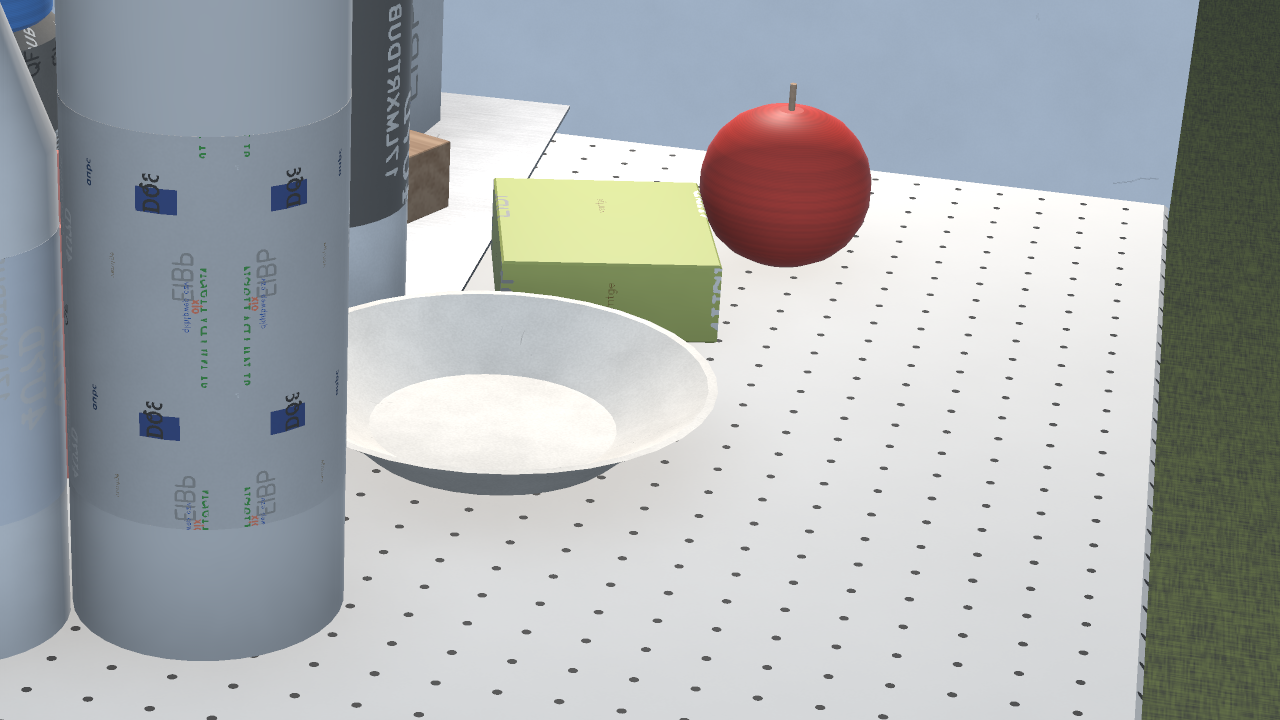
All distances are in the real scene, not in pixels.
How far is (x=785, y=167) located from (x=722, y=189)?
0.026 m

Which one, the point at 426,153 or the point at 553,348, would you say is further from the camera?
the point at 426,153

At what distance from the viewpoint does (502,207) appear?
3.246ft

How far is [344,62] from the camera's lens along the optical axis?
0.703 metres

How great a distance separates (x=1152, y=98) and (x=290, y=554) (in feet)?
2.647

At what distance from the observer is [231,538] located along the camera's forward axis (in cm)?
72.7

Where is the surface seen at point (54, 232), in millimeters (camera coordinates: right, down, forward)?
(-152, -33, 710)

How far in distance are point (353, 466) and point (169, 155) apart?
0.637 feet

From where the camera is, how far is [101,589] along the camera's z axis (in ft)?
2.434

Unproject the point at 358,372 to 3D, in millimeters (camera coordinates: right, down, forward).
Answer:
(-92, 4, 891)

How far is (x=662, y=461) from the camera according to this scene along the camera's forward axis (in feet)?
2.856

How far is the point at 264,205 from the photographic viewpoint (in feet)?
2.273

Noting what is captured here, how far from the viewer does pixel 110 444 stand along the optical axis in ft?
2.365

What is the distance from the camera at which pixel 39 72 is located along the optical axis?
35.67 inches

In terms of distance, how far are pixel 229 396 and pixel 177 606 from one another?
64 millimetres

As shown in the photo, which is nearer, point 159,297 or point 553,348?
point 159,297

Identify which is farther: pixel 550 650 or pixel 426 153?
pixel 426 153
